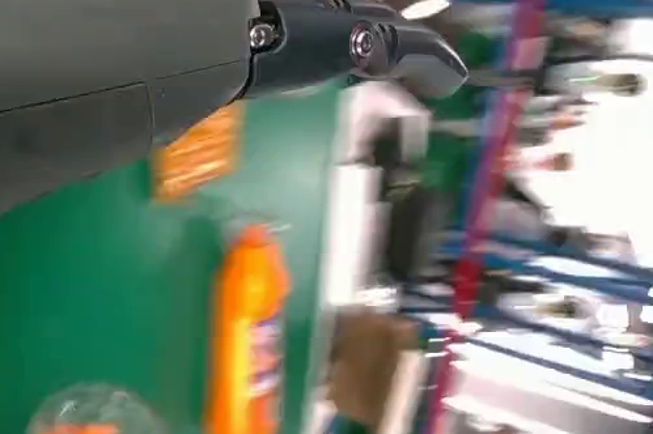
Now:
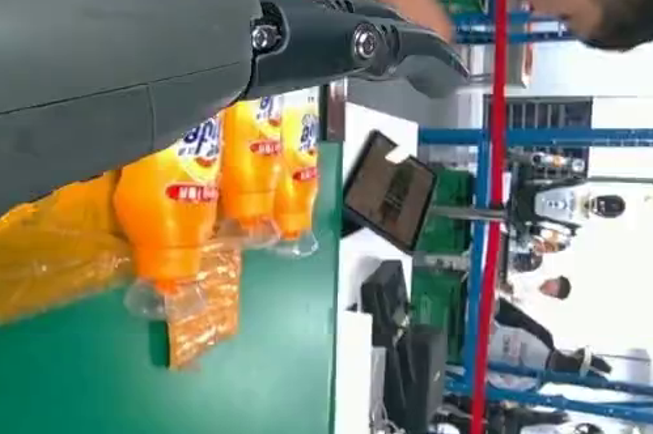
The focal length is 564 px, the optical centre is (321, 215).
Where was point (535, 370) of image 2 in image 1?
[528, 241]
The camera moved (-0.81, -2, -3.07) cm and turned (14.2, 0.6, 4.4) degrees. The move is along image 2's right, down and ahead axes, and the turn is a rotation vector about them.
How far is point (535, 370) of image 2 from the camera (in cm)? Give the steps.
In image 1: (528, 241)
Lens distortion: small
Corrected for the turn = (528, 241) rotated by (-14.2, -0.6, -4.4) degrees = (536, 368)
Parallax in y = 368 - 370 = -2 px, too small to triangulate
Depth ≈ 258.7 cm
